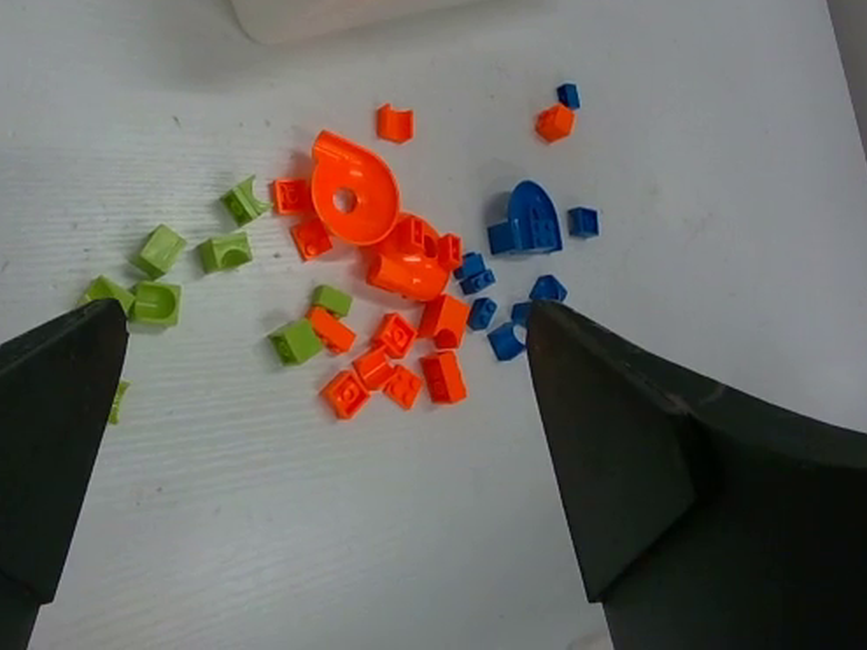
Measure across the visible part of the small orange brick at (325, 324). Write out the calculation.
Real span ≈ 2.5 cm
Edge pixels: (311, 310), (349, 348)
Apparent span = √((349 − 311)² + (348 − 310)²) = 54 px
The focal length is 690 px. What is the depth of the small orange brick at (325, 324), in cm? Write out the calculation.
Depth = focal length × real span / apparent span = 690 × 2.5 / 54 = 31.9 cm
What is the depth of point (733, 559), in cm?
7.2
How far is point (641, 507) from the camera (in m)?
0.10
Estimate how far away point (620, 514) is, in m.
0.10
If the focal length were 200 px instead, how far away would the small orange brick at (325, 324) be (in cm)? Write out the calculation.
Depth = focal length × real span / apparent span = 200 × 2.5 / 54 = 9.3 cm
